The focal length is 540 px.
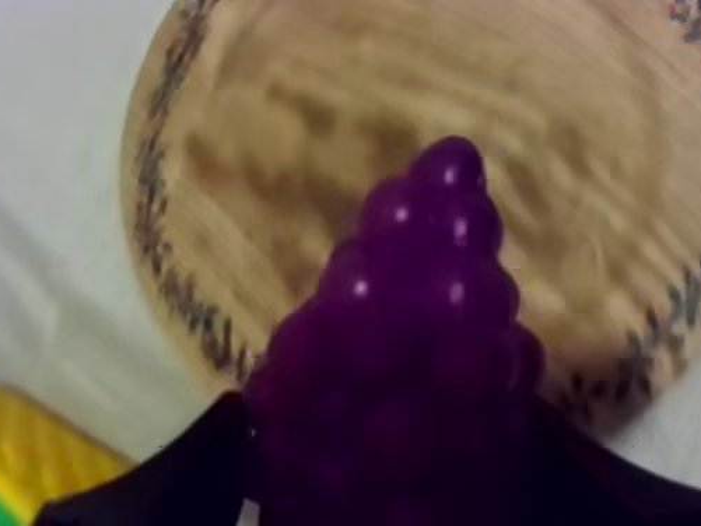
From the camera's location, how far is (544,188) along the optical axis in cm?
23.2

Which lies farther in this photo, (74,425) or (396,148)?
(74,425)

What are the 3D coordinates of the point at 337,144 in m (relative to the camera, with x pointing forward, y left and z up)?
(0.262, 0.006, 0.058)

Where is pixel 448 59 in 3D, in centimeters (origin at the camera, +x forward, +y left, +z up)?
(24.6, -4.7, 9.9)

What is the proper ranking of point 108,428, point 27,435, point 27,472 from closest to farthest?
point 27,472, point 27,435, point 108,428

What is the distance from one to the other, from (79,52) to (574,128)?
1.064ft

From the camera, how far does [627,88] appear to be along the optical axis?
0.219 metres

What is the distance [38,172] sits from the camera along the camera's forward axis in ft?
1.092

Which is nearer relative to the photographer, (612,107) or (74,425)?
(612,107)

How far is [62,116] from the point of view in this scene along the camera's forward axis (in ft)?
1.081

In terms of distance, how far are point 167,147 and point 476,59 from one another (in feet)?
0.567

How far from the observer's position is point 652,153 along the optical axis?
0.216 m

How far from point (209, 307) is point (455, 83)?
16.9cm

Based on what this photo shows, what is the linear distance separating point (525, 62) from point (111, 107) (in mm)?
252

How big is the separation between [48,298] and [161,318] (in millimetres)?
106

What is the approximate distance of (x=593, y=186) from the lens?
0.739 ft

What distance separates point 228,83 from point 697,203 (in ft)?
0.801

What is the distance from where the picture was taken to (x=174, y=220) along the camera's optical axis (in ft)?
0.942

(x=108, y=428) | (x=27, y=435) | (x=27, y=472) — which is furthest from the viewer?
(x=108, y=428)

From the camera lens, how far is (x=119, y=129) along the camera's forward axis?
0.314 metres

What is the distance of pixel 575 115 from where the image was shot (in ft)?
0.745

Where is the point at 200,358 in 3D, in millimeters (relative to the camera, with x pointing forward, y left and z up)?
(282, 81, -52)

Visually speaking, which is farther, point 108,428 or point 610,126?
point 108,428
